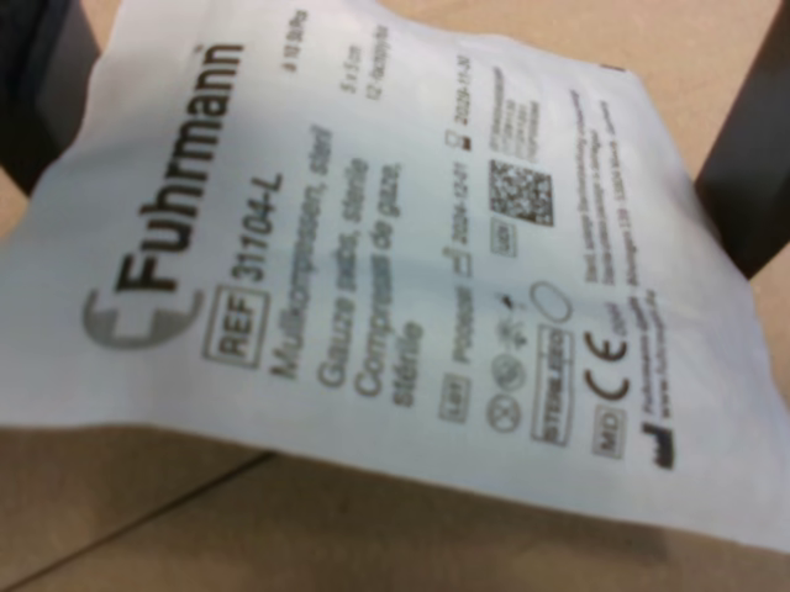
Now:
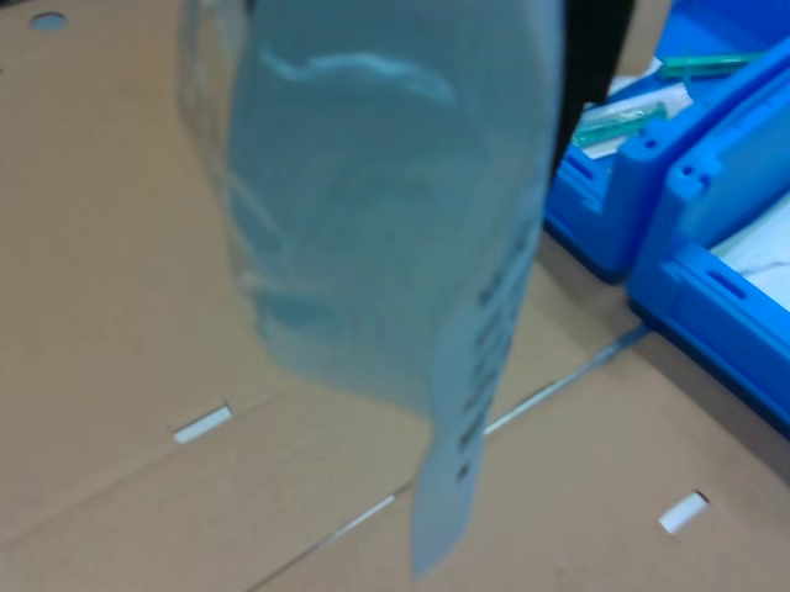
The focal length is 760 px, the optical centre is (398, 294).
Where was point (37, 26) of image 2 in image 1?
out of view
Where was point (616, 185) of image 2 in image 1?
out of view
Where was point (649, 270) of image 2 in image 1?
out of view
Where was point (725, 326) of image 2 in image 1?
out of view
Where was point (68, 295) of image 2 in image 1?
out of view
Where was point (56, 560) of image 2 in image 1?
out of view
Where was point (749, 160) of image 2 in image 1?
out of view
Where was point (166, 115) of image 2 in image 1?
out of view
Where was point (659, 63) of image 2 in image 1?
out of view
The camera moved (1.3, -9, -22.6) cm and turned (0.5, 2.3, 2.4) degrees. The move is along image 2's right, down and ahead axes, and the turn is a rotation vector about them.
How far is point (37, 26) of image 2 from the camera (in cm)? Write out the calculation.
Same point in image 1: out of view, so can't triangulate
Estimated depth ≈ 54.3 cm
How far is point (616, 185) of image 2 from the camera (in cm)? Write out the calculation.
Same point in image 1: out of view, so can't triangulate
Estimated depth ≈ 36.7 cm
